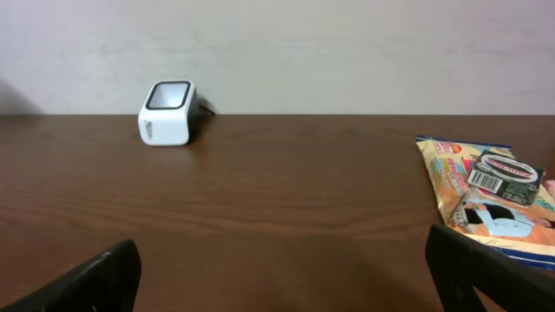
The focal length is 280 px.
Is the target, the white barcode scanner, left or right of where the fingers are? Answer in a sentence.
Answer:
With the gripper as reference, the white barcode scanner sits to the left.
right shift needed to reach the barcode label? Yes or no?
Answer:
yes
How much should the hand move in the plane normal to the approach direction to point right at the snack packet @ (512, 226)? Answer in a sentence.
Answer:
To line the gripper up with the snack packet @ (512, 226) in its own frame, it should move 0.236 metres to the right and 0.110 metres down.
